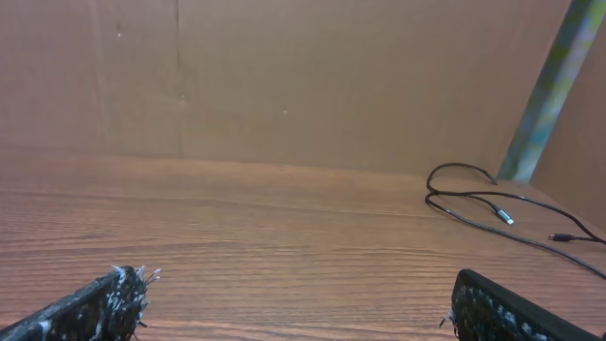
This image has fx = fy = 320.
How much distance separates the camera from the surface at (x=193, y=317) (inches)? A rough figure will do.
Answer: 12in
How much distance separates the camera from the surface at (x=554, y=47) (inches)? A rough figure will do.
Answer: 23in
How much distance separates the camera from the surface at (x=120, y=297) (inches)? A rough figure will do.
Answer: 3in
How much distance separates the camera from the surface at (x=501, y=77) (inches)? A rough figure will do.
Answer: 24in
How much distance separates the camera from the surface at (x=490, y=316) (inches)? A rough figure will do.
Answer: 3in
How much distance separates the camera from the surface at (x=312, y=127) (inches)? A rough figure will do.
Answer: 24in
